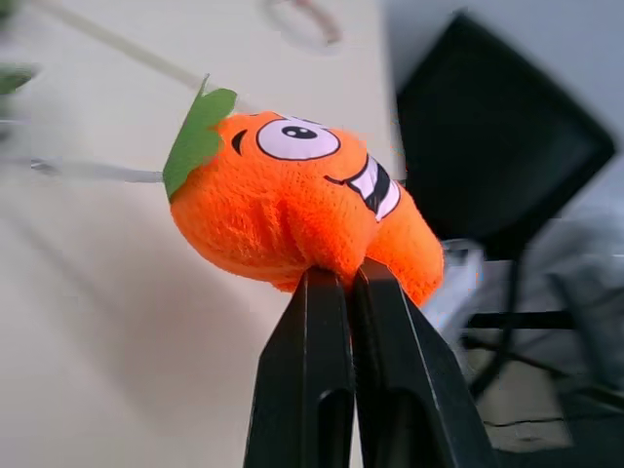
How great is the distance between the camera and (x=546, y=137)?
81.5 centimetres

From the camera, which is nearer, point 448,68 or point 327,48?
point 327,48

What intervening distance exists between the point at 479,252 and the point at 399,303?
33.92 inches

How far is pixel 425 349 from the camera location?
6.5cm

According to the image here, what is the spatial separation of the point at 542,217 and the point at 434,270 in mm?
856

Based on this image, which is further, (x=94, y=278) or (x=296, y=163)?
(x=94, y=278)

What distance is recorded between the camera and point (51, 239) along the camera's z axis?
0.569ft

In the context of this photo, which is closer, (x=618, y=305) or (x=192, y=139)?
(x=192, y=139)

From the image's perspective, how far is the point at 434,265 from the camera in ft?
0.396

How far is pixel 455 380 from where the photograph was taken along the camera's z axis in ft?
0.200

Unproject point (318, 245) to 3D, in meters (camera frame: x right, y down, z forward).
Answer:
(0.003, 0.003, 0.088)

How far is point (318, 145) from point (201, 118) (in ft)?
0.118

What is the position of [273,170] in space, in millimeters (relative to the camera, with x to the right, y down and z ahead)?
(-9, -17, 102)

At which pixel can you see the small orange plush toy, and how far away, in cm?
(302, 220), 9.1 cm

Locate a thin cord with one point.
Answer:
[93, 171]

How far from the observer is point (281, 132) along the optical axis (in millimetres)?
114

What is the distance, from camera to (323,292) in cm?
7.8

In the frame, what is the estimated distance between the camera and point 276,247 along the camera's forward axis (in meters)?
0.096

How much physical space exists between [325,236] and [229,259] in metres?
0.028
